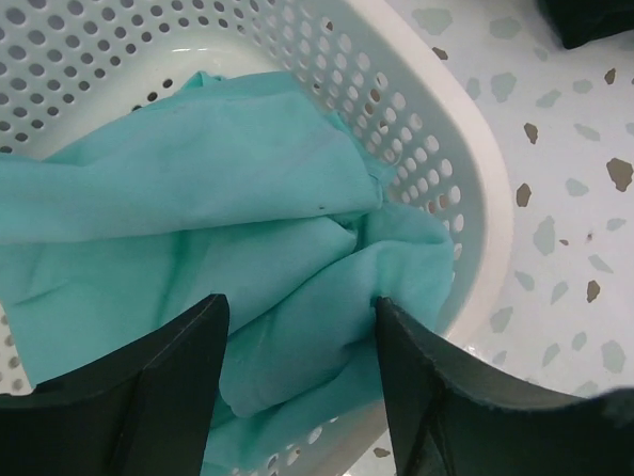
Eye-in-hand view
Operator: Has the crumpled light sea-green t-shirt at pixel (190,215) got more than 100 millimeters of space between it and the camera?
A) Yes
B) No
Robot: A
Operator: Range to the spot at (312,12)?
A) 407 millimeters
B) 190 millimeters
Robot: B
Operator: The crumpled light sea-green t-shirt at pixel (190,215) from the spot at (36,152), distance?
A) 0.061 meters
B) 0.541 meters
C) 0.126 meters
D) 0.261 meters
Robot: C
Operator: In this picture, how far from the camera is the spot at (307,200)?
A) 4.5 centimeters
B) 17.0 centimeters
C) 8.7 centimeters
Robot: B
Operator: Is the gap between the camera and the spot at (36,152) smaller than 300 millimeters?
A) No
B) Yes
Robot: B
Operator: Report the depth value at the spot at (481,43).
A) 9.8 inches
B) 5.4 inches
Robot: A
